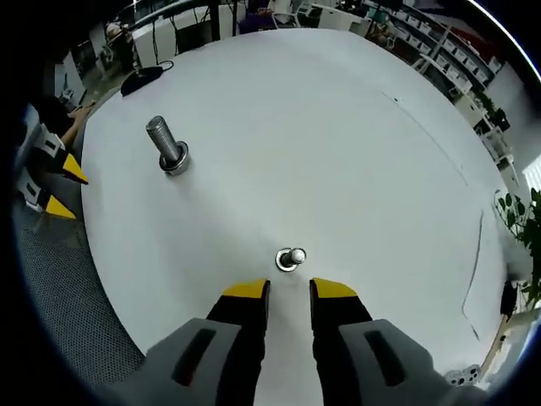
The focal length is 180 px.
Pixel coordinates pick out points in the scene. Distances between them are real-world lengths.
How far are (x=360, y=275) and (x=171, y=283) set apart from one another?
0.184 metres

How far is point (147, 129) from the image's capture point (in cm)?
11.3

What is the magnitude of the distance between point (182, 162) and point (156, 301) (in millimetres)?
145

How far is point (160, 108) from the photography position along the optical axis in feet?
0.694

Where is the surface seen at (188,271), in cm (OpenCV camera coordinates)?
(-8.6, 6.5, 13.9)

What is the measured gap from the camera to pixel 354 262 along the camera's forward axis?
15.9 centimetres

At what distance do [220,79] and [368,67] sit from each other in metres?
0.404

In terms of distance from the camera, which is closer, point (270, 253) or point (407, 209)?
point (270, 253)

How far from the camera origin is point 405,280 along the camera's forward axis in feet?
0.510

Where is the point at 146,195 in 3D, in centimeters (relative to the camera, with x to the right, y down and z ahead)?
(-15.2, -0.7, 16.0)

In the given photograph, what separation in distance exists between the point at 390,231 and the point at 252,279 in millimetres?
157

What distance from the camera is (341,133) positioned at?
0.220m

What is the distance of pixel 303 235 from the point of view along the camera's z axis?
0.540 feet

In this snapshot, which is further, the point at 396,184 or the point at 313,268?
the point at 396,184

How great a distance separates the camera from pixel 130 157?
17.5cm

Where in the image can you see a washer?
(287, 261)

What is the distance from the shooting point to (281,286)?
14.5 centimetres

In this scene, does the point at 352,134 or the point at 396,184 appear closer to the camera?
the point at 396,184
